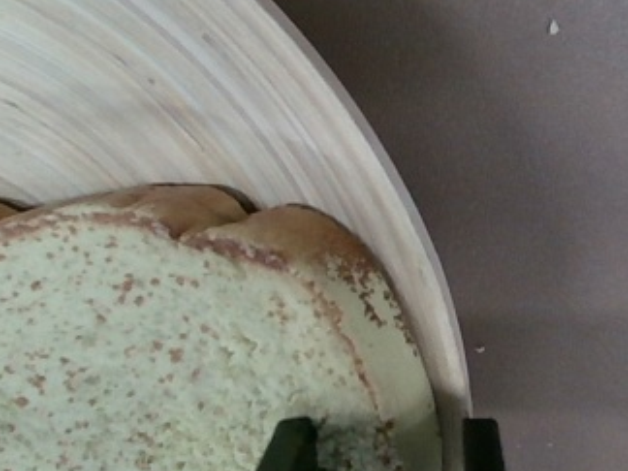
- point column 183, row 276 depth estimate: 16 cm
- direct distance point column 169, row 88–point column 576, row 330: 12 cm
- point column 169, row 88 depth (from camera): 16 cm
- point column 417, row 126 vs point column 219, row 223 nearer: point column 219, row 223
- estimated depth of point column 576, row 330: 19 cm
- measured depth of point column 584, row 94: 17 cm
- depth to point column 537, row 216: 19 cm
